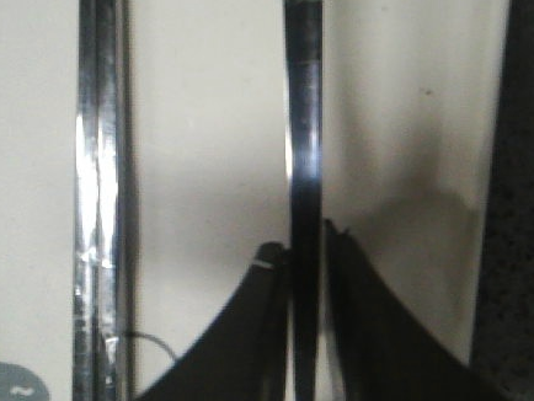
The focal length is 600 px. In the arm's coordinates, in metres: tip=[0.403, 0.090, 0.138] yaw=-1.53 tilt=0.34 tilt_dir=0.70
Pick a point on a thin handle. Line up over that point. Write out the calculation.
Thin handle: at (303, 113)
Spot straight below the gripper: (319, 278)
Error right in the picture ≈ -0.003 m
Error up in the picture ≈ 0.033 m
Picture right, in the arm's axes = (cos(yaw), sin(yaw)) = (cos(-1.53), sin(-1.53)) = (0.041, -0.999)
Picture up, in the arm's axes = (-sin(yaw), cos(yaw)) = (0.999, 0.041)
Move = error right × picture right + error up × picture up = -0.003 × (0.041, -0.999) + 0.033 × (0.999, 0.041) = (0.033, 0.004) m
New position = tip + move = (0.403, 0.090) + (0.033, 0.004) = (0.436, 0.094) m
Length of the move = √(0.033² + 0.004²) = 0.033 m
Lined up to begin with (within 0.02 m)? 0.033 ≥ 0.02, so no
